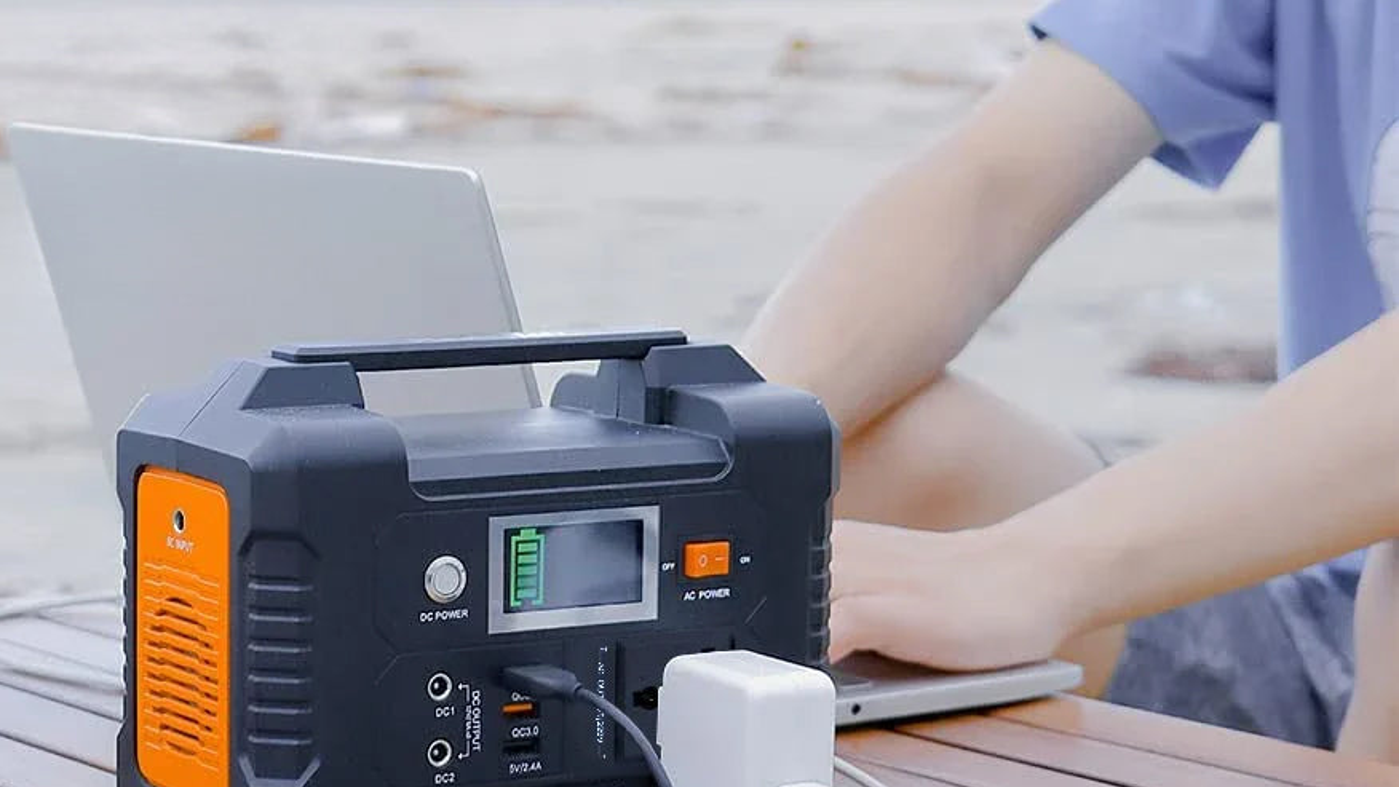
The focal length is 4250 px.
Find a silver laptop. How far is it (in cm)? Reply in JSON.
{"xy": [307, 283], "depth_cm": 140.4}
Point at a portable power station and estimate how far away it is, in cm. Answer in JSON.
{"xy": [444, 589], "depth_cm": 116.0}
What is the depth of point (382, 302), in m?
1.380
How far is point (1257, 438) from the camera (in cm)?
143.5
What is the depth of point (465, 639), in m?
1.165
